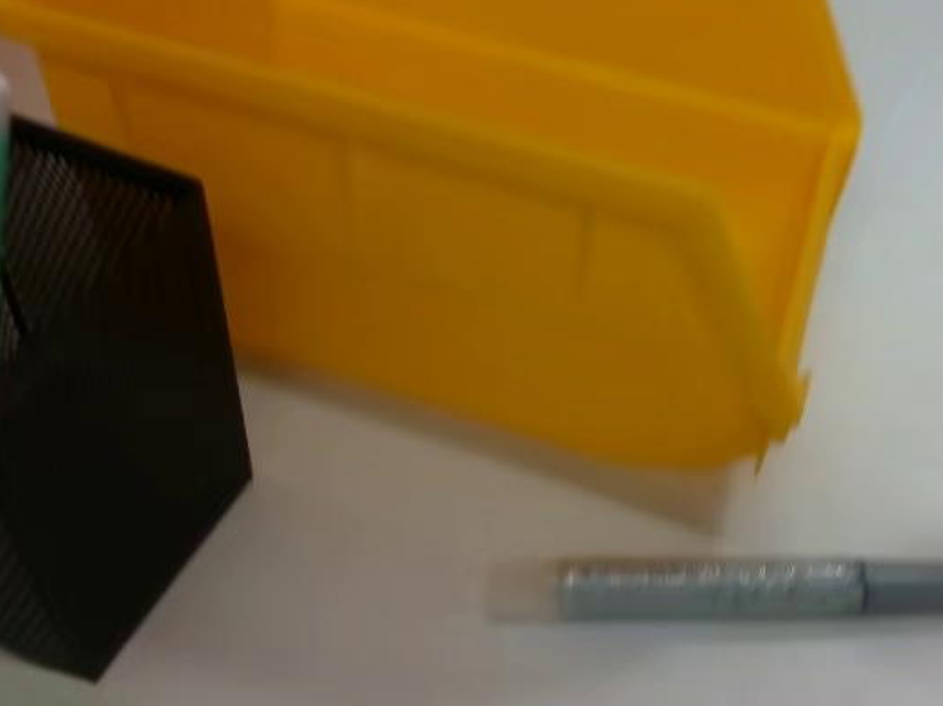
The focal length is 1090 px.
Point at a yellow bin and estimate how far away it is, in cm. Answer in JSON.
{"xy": [444, 22], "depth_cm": 37.7}
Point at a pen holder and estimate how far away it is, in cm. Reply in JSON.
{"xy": [105, 441], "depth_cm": 23.8}
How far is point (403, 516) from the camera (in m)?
0.31
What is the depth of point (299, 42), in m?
0.40
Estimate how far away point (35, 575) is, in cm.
23.3
